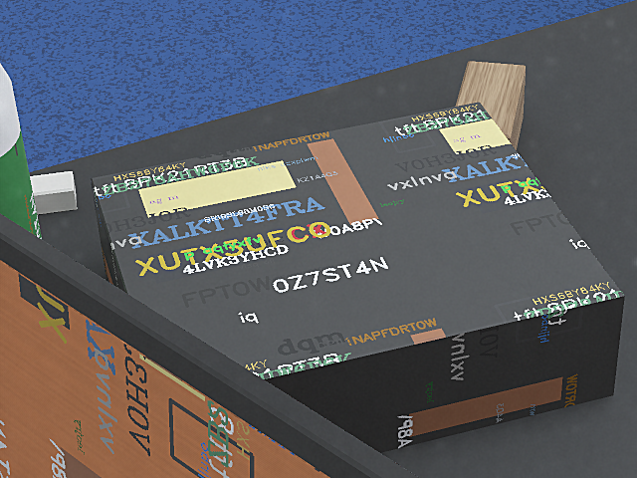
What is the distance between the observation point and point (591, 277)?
0.650m

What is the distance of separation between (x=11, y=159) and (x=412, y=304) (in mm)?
191

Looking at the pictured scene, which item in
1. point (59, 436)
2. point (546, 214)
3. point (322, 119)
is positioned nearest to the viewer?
point (59, 436)

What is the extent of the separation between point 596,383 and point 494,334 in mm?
69

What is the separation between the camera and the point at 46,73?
2644mm

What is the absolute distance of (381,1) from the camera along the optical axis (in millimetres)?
2812

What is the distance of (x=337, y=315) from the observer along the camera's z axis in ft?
2.088

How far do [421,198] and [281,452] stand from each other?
0.358m

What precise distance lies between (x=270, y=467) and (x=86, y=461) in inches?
3.50

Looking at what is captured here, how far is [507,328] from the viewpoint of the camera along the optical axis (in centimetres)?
63.1

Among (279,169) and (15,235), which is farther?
(279,169)

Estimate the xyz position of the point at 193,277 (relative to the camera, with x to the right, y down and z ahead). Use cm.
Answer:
(-5.7, 1.7, 66.1)

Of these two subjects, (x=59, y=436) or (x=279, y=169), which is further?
(x=279, y=169)

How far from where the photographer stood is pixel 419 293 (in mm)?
646

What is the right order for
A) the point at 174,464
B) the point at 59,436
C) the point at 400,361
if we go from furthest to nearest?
1. the point at 400,361
2. the point at 59,436
3. the point at 174,464

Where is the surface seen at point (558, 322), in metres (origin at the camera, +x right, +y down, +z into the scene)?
(0.105, 0.036, 0.638)

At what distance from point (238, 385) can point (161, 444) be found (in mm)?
46

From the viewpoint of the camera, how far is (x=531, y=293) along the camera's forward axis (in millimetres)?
643

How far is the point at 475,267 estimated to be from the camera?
2.163 ft

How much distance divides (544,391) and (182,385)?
1.040 feet

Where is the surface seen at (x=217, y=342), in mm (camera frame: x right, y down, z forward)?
(-43, 44, 625)

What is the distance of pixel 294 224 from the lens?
2.266 ft

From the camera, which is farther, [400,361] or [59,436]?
[400,361]
